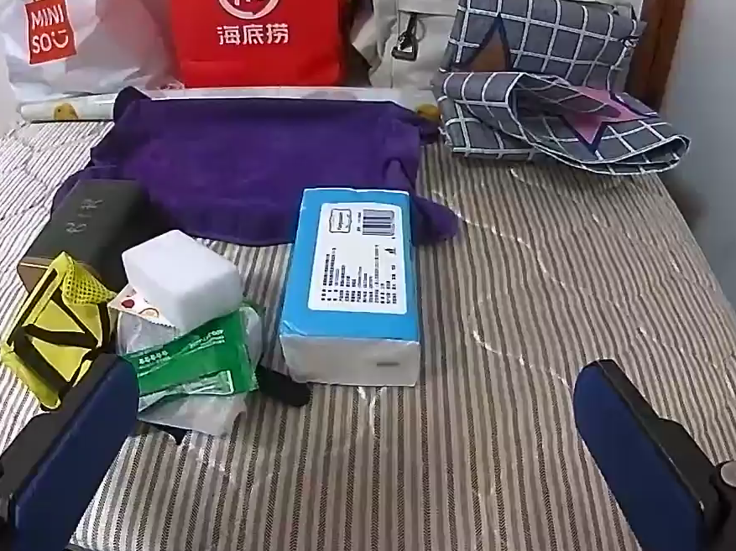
### Is a beige bag visible? (Y/N)
Y

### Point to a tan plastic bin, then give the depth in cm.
I don't see the tan plastic bin anywhere in the frame.

### Point to a purple towel, then give the depth in cm.
column 263, row 163, 55.2 cm

### Locate the white block and estimate the distance from the camera (cm).
column 184, row 281, 30.9 cm

### Give the pixel coordinates of a white Miniso plastic bag.
column 66, row 4

